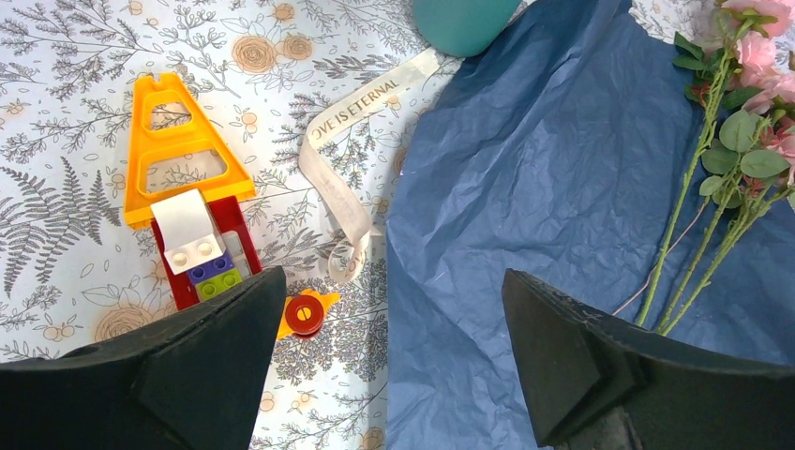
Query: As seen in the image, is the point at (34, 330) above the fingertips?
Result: no
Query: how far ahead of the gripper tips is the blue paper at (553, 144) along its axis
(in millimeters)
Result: 250 mm
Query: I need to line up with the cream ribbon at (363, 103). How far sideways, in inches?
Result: 1.3 in to the left
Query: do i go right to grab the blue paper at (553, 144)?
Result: yes
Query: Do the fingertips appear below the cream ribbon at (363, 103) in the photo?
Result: yes
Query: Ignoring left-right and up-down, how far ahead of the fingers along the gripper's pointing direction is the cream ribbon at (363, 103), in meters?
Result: 0.265 m
